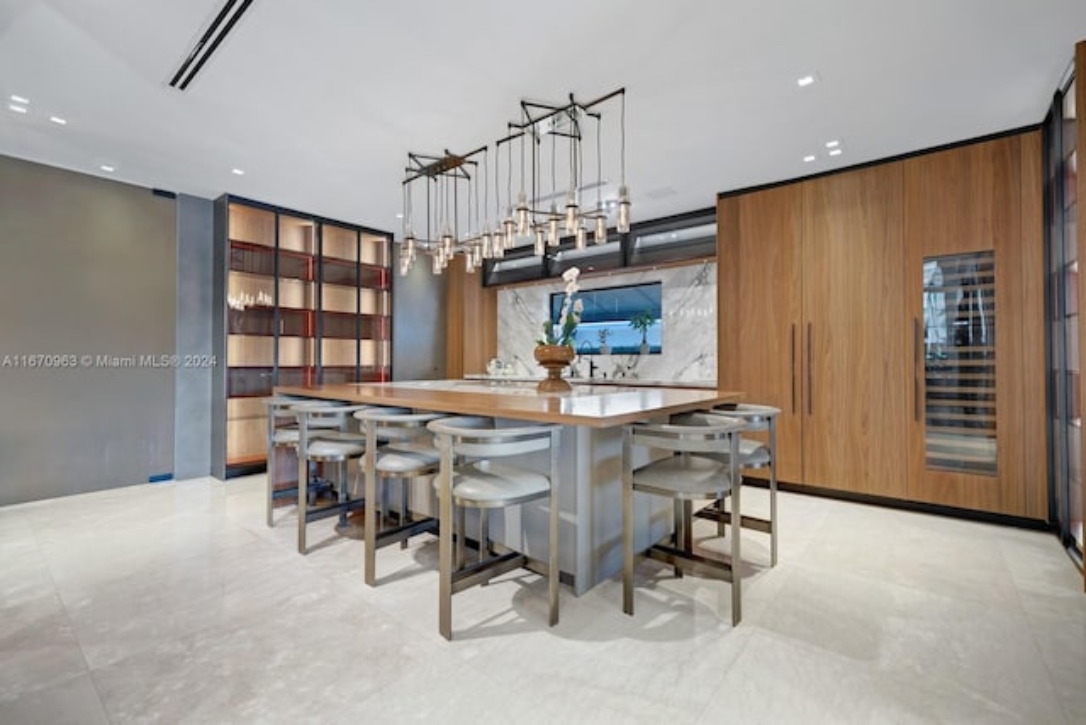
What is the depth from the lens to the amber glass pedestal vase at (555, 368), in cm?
334.6
